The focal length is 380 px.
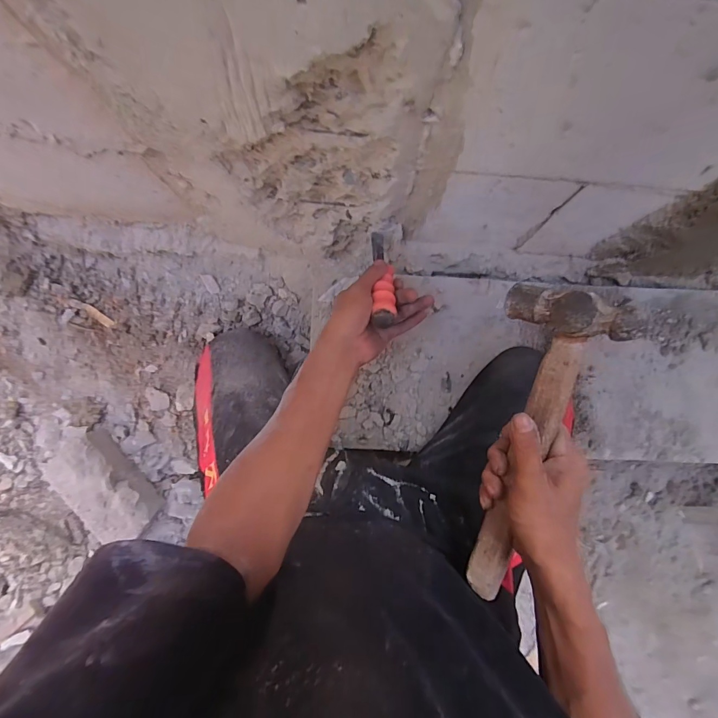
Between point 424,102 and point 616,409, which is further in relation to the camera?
point 616,409

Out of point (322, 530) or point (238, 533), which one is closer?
point (238, 533)

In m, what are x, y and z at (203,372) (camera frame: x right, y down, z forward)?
(-0.246, 0.021, 0.606)

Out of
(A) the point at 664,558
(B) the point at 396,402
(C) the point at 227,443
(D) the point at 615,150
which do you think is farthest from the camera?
(A) the point at 664,558

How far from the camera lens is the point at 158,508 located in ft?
2.36

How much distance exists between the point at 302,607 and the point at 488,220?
527mm

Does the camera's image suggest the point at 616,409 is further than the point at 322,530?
Yes

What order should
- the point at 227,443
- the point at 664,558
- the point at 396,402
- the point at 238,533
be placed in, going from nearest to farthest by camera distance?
the point at 238,533 < the point at 227,443 < the point at 396,402 < the point at 664,558

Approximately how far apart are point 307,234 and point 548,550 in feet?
1.60

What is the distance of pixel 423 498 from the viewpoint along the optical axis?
495 millimetres

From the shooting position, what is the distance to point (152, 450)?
0.72 meters

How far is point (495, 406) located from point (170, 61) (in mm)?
487

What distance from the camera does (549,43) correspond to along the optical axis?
28.6cm

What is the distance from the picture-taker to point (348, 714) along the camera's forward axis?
19.0 cm

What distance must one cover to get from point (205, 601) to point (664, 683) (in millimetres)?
964

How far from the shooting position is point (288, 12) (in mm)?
254

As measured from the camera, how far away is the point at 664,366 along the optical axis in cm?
66.7

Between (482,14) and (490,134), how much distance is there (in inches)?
4.76

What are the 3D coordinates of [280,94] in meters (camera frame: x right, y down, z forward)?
(-0.066, -0.222, 0.322)

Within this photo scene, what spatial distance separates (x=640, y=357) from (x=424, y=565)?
559mm

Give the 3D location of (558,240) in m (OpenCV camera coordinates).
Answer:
(0.316, -0.188, 0.607)

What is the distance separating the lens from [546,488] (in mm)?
313

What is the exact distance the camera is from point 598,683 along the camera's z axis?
0.30 m
